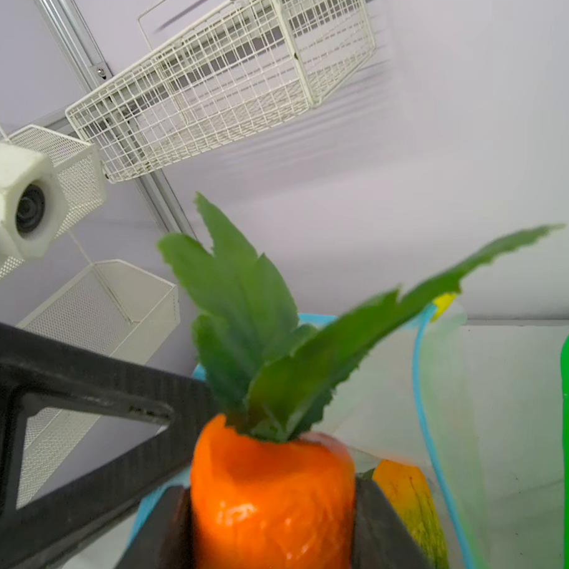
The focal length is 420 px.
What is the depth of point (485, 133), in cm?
41.3
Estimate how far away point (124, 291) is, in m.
0.557
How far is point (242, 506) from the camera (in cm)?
7.8
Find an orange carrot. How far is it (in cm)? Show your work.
Location: (271, 494)
Opposite edges: (193, 531), (352, 531)
Size in pixels = 352 - 193 = 159 px
Real size: about 3.1 cm
Depth = focal length * real size / size in pixels = 420 * 3.1 / 159 = 8.2 cm
